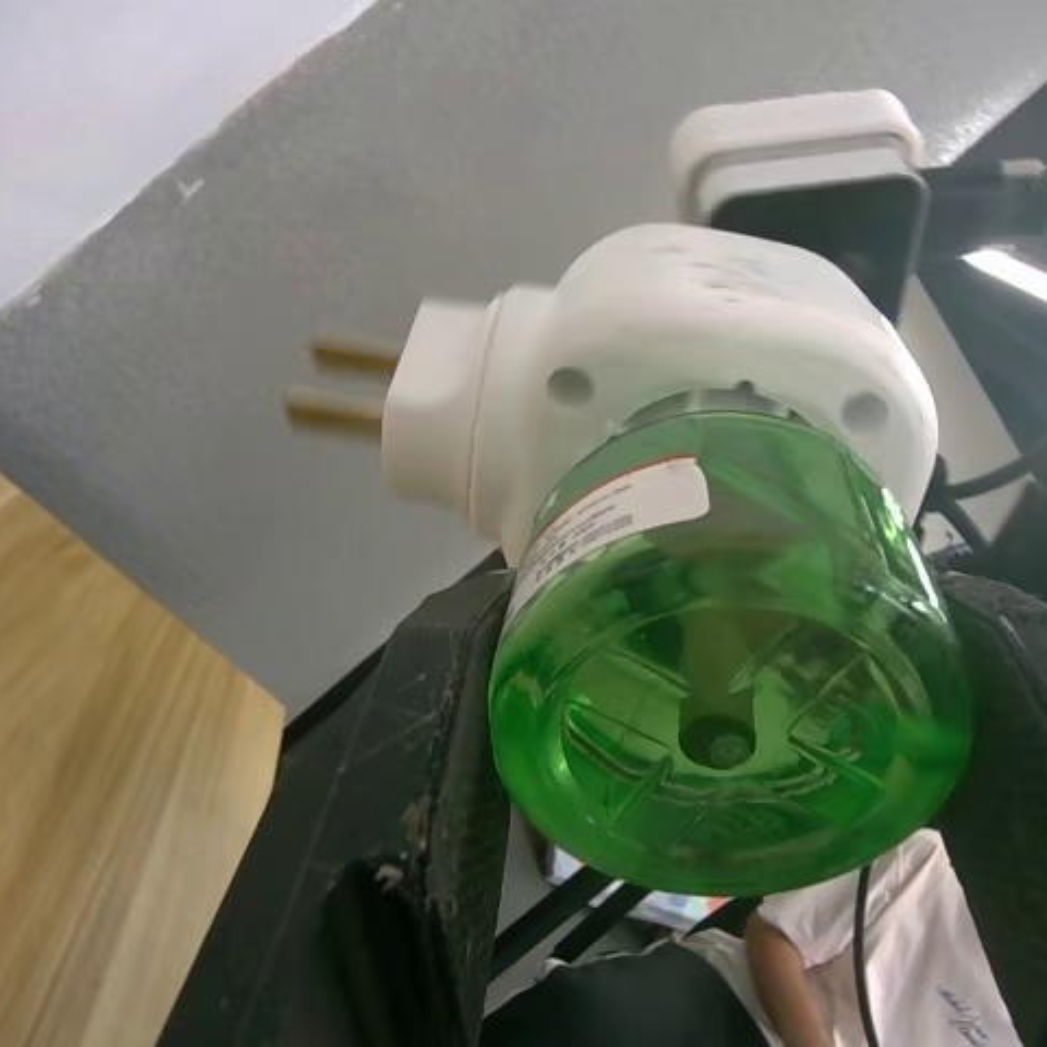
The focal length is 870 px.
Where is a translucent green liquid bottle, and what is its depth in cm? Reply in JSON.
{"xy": [731, 707], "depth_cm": 7.7}
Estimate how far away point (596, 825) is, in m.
0.082
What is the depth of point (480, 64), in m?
0.595
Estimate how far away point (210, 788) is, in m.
0.416
